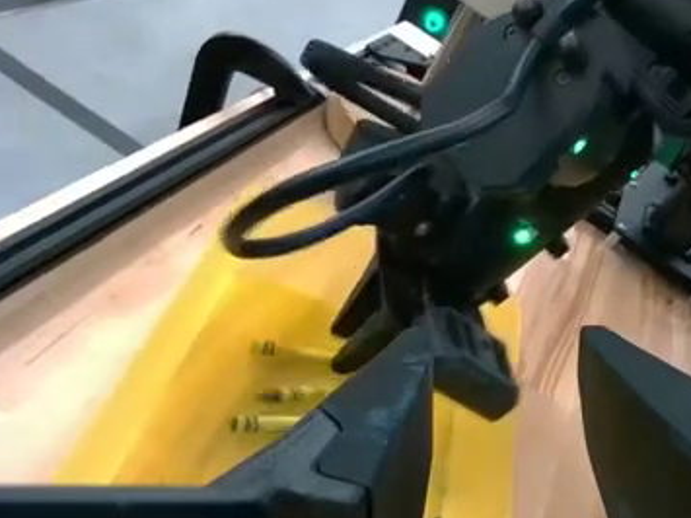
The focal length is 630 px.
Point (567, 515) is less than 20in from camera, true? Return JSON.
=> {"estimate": true}
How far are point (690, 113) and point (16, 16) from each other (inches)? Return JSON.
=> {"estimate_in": 85.9}
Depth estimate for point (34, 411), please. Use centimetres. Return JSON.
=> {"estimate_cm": 32.6}
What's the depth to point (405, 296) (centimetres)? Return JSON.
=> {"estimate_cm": 28.6}
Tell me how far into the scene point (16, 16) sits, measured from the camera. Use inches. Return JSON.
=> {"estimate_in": 79.1}
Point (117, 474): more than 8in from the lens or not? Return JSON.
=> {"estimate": true}
